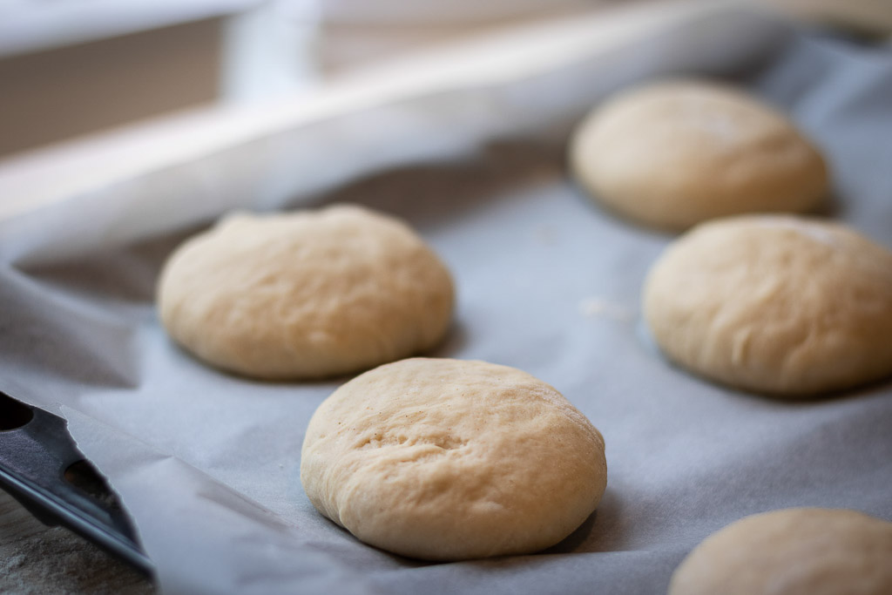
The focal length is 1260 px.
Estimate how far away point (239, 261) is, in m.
0.47
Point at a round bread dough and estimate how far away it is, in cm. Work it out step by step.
Pixel: (453, 459)
Endpoints: (303, 449), (605, 470)
Apparent size = √((605 − 303)² + (470 − 449)²) = 303 px
True size ≈ 8.8 cm
Distance = focal length × true size / apparent size = 1260 × 8.8 / 303 = 36.6 cm
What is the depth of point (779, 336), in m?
0.45
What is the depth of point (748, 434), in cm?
42.5
